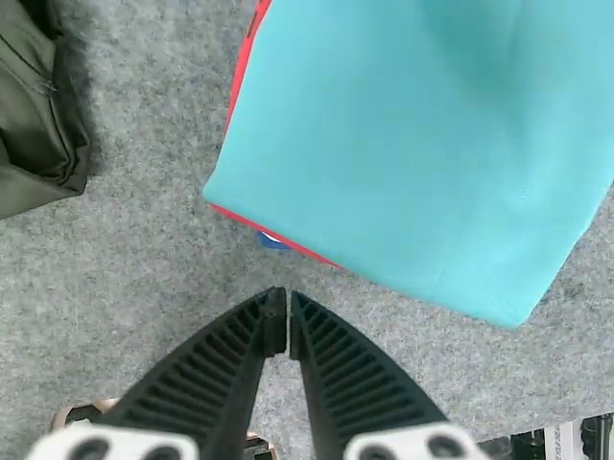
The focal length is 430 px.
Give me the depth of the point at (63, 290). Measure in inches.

9.7 inches

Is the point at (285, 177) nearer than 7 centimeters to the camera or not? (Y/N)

N

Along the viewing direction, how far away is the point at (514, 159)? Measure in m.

0.158 meters

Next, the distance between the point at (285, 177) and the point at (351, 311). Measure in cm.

12.2 centimeters

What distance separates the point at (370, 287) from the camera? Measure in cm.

26.3 centimeters

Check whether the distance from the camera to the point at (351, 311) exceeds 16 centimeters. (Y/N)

Y

